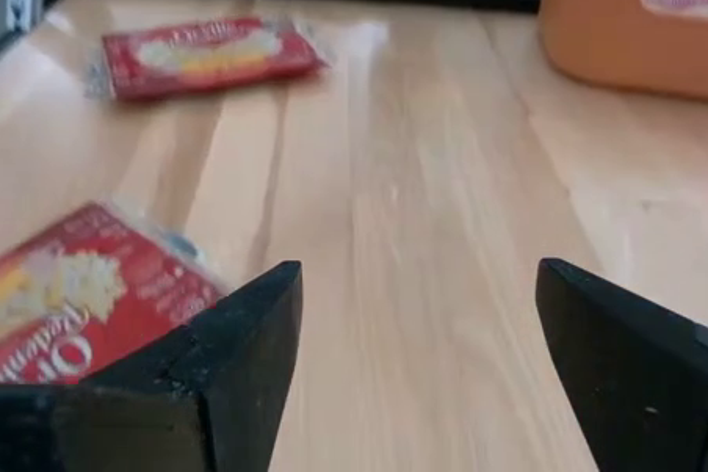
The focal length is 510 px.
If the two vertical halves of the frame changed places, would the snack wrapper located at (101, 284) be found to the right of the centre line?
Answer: Yes.
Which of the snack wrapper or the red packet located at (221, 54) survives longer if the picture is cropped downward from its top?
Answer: The snack wrapper.
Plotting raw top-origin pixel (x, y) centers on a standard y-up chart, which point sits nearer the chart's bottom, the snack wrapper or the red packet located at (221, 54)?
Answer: The red packet.
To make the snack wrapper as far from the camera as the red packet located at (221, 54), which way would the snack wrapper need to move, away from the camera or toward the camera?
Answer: Away from the camera.
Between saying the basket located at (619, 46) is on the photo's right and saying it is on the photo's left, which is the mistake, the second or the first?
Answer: The second.
